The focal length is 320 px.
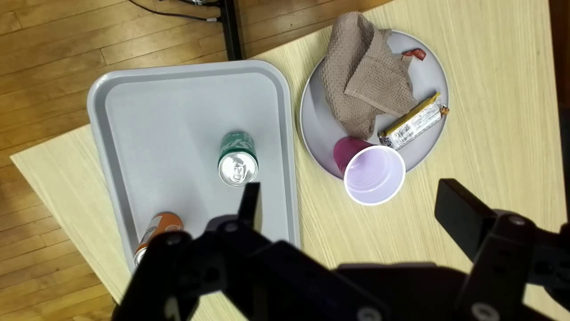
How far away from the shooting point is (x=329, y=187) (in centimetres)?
60.0

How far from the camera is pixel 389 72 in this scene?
0.473 m

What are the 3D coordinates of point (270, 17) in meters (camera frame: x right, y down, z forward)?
(-0.062, -0.504, 1.179)

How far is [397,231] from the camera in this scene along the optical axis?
653 millimetres

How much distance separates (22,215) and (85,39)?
72.2 cm

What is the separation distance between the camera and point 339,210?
618 mm

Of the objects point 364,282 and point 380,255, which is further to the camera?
point 380,255

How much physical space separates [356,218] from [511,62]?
39.2 centimetres

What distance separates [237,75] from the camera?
51.2 centimetres

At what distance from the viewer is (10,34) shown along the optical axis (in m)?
1.060

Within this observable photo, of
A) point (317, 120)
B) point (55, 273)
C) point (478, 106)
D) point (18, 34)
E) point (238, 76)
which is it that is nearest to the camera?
point (238, 76)

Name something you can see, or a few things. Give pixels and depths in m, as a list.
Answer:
- pale wooden table (503, 111): 0.605 m
- crumpled brown cloth (371, 76): 0.473 m
- round lilac-grey plate (427, 83): 0.557 m
- magenta plastic cup (370, 172): 0.540 m

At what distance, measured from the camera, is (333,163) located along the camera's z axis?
578mm

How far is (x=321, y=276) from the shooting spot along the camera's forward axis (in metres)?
0.081

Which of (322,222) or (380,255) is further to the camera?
(380,255)

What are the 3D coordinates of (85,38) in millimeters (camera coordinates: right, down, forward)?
(-682, -400, 1097)

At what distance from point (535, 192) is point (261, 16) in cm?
97.8

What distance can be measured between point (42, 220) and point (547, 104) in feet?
5.344
